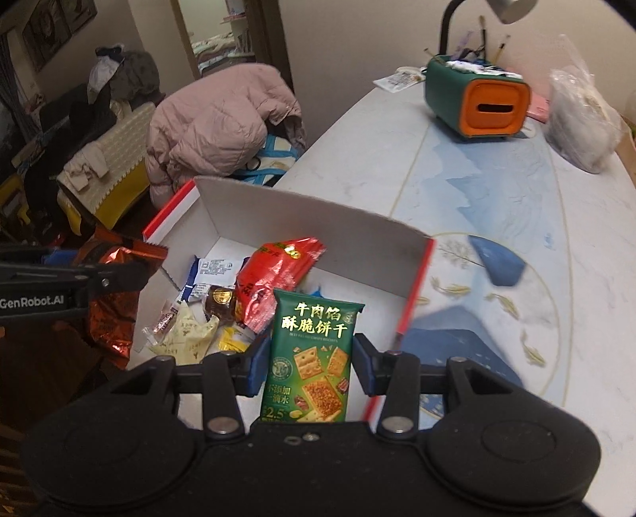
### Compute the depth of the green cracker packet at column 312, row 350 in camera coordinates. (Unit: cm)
About 13 centimeters.

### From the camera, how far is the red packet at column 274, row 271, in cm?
Roughly 27 centimeters.

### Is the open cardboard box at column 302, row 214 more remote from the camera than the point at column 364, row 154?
No.

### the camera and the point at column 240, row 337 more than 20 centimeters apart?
Yes.

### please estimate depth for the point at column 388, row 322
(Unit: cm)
I'd estimate 30 centimeters.

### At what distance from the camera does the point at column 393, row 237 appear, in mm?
253 millimeters.

